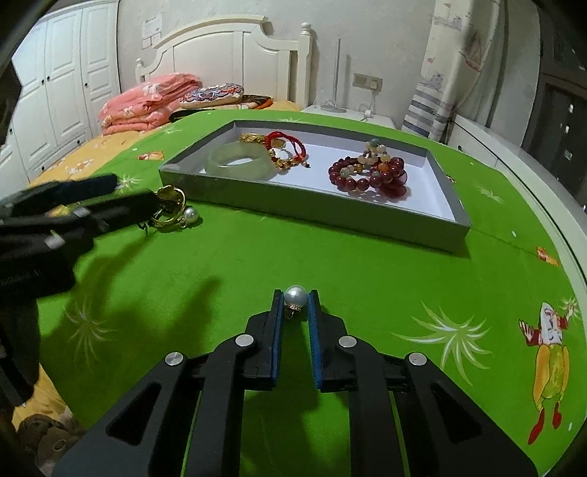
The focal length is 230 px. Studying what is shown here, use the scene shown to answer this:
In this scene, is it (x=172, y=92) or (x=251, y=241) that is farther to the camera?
(x=172, y=92)

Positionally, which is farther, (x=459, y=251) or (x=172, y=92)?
(x=172, y=92)

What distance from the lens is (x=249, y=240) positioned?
172mm

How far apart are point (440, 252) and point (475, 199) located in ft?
0.520

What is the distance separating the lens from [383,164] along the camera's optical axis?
20.0cm

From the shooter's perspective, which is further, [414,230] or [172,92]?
[172,92]

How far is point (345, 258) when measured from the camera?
162 mm

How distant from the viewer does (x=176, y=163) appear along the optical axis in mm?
213

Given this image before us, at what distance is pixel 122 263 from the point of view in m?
0.149

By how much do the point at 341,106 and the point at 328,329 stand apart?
1465mm

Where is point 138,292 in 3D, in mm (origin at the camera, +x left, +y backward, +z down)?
(113, -132, 36)

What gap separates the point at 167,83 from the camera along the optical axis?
100.0 centimetres

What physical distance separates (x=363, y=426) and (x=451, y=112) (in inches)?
39.96

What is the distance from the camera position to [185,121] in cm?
43.9

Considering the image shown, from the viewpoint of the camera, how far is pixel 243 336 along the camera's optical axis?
76mm

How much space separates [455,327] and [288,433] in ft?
0.409

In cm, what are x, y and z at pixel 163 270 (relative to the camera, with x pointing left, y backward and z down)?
(9.7, -14.7, 2.1)

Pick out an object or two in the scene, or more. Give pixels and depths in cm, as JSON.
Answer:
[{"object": "white pearl earring", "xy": [295, 296], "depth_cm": 12.0}]
